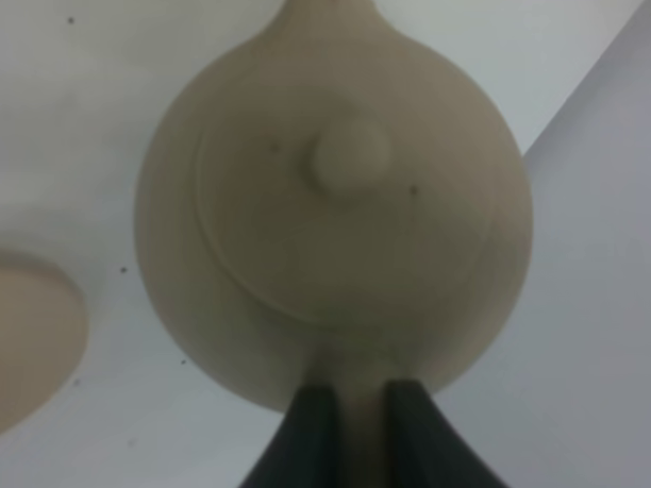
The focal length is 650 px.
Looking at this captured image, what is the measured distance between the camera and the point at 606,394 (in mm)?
468

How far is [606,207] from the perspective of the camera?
18.90 inches

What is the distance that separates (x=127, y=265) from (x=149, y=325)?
5.2 cm

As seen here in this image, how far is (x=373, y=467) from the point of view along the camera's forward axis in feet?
0.362

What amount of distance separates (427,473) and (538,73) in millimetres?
381

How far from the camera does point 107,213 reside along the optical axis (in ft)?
0.869

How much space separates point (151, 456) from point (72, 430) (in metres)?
0.089

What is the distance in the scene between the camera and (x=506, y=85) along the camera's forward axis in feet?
1.313

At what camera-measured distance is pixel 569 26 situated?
400mm

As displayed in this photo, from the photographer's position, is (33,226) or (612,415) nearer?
(33,226)

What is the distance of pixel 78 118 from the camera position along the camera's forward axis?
0.749 feet

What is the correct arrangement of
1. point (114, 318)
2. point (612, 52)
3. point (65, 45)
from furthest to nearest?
point (612, 52) → point (114, 318) → point (65, 45)

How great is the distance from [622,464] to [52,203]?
1.360 ft

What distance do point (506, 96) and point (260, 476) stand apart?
0.368 m

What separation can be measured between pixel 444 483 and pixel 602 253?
44.0 centimetres

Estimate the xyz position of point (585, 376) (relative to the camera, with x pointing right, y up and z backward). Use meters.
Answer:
(0.190, -0.097, -0.477)

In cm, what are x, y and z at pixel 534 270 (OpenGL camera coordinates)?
(16.2, -2.1, -50.2)

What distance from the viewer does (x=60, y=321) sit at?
278 mm

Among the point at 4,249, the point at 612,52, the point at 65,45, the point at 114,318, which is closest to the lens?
the point at 65,45

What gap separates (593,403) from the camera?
18.61 inches

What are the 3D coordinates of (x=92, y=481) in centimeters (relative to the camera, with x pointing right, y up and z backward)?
(-14.3, -14.5, -40.1)

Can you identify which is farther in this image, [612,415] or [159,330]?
[612,415]

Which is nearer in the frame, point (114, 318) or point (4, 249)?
point (4, 249)
